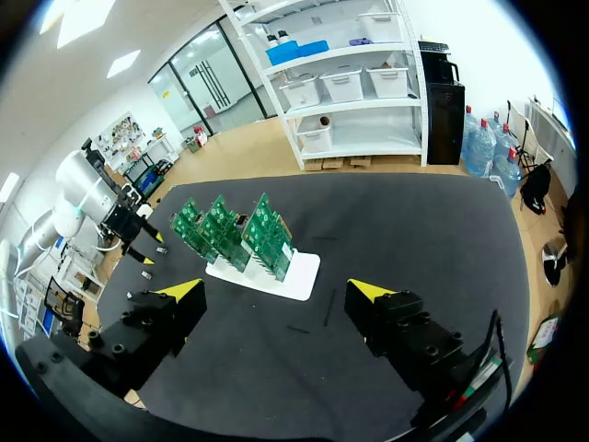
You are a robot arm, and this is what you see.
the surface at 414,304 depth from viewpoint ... 6.5 centimetres
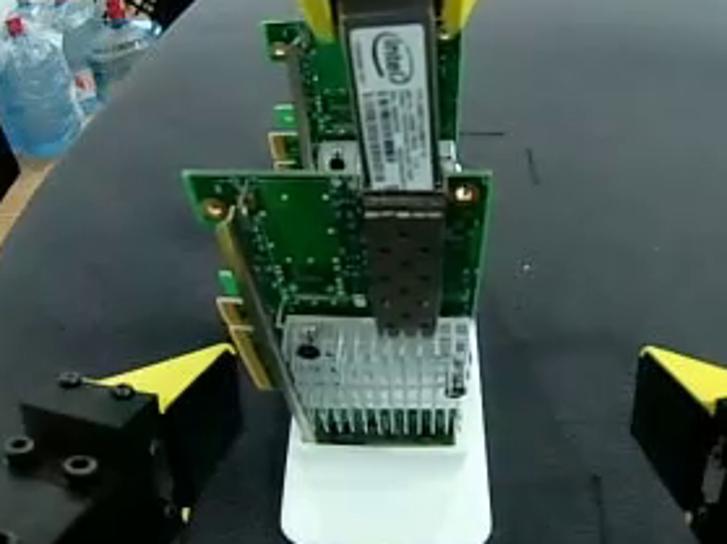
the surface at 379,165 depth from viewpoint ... 10.1 centimetres
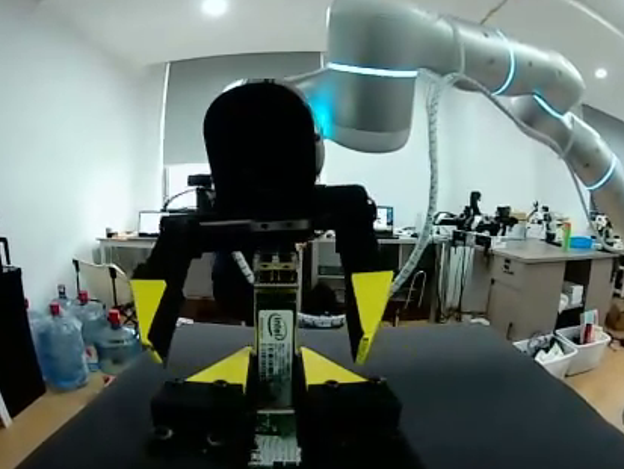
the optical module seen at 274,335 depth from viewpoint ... 10.0 centimetres
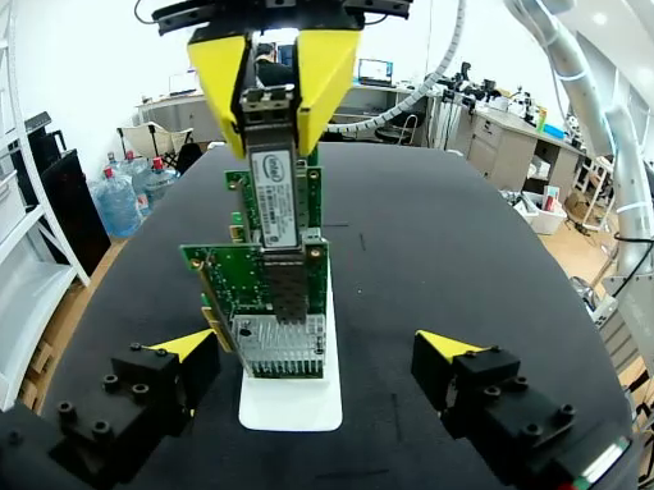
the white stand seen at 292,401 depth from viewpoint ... 18.7 centimetres
